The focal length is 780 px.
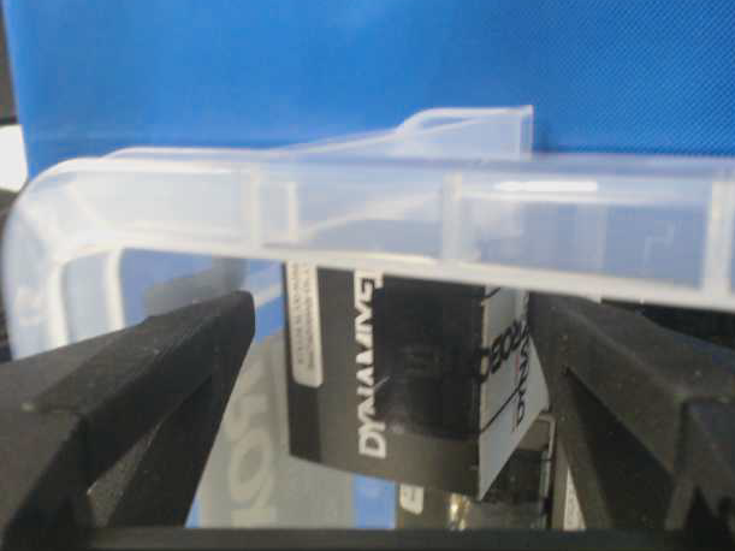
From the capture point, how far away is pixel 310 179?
0.111 metres

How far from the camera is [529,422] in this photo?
7.78 inches

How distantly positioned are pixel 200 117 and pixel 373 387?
0.176 metres

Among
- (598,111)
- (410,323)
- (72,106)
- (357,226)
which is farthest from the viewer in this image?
(72,106)

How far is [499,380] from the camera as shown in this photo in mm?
172

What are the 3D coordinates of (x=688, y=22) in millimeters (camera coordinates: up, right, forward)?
(75, 95, 232)

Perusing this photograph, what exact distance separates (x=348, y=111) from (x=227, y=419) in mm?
143

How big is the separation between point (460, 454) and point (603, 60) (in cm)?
14.1

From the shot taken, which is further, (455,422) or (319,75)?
(319,75)

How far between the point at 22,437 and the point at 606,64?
214 mm

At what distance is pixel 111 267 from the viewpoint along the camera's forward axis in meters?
0.143

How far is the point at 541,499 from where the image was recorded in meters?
0.224

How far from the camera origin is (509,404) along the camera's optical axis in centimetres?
18.1

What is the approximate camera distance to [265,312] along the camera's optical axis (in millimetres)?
184

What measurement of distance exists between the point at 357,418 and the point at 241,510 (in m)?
0.037

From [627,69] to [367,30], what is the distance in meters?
0.088

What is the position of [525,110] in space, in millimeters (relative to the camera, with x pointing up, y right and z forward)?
(53, 50, 251)

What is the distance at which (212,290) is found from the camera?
0.556 feet

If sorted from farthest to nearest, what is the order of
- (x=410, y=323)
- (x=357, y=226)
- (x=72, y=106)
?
(x=72, y=106)
(x=410, y=323)
(x=357, y=226)

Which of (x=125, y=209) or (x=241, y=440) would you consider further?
(x=241, y=440)

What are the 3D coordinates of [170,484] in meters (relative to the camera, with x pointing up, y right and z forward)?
(-0.033, -0.032, 0.124)

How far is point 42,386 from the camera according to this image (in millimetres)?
92

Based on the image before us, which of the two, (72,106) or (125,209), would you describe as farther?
(72,106)
